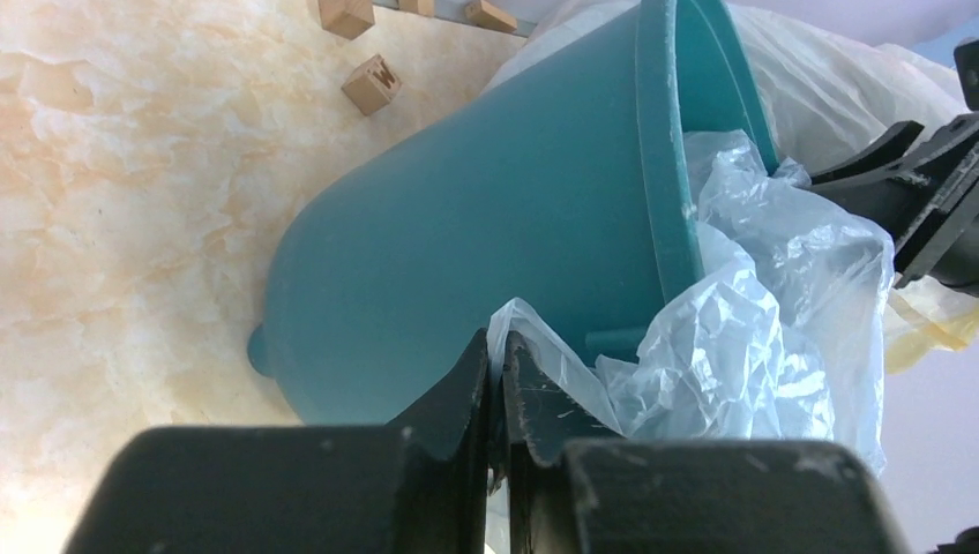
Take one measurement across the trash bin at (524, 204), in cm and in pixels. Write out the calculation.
Actual size ~ 32.3 cm
Edges: (281, 387), (760, 107)
Size in the image = sqrt((760 - 281)**2 + (387 - 107)**2) = 555 px
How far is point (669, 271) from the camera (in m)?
0.15
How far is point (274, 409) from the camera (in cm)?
31.0
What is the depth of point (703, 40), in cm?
25.3
